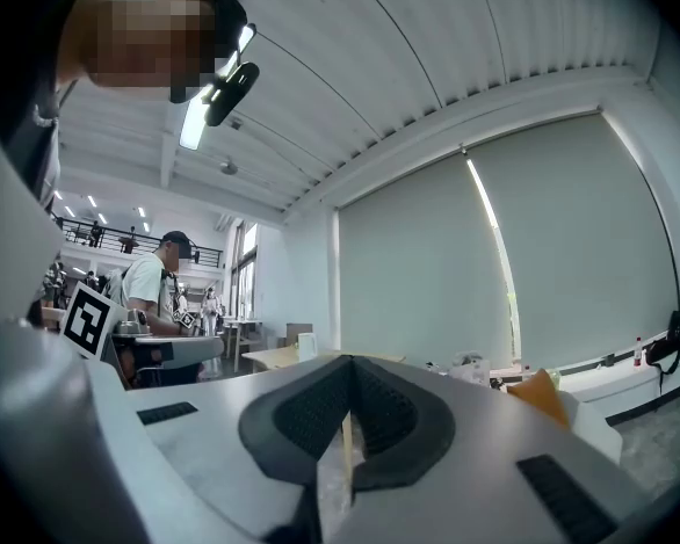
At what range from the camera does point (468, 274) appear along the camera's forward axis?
4.126ft

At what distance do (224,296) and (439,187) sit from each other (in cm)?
721.8

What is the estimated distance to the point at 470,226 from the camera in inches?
49.87

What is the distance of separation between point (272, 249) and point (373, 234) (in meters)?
2.290

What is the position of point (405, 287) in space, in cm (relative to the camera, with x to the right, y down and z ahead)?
(64.1, 14.9, 164.5)

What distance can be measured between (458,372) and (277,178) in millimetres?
3033

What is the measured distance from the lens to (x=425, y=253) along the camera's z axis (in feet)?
5.052

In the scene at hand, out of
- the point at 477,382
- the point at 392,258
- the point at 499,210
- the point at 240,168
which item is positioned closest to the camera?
the point at 477,382

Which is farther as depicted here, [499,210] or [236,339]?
[236,339]

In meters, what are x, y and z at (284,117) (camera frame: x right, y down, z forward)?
(-0.569, -1.523, 1.377)

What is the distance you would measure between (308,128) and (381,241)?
1464mm

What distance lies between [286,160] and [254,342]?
3046mm

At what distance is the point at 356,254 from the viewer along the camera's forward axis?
2123mm

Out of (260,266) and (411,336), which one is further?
(260,266)

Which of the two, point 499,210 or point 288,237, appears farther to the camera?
point 288,237

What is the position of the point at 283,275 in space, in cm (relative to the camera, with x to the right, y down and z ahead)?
(-96.8, 6.0, 296.3)

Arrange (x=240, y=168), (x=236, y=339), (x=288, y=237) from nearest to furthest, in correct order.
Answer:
(x=240, y=168)
(x=288, y=237)
(x=236, y=339)

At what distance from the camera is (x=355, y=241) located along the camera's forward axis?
2.156 metres

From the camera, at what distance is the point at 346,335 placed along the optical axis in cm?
208.9

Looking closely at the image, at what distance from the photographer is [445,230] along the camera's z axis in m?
1.427

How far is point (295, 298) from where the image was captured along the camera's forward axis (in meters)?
2.627

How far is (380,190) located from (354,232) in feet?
1.988

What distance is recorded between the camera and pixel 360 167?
1867 millimetres
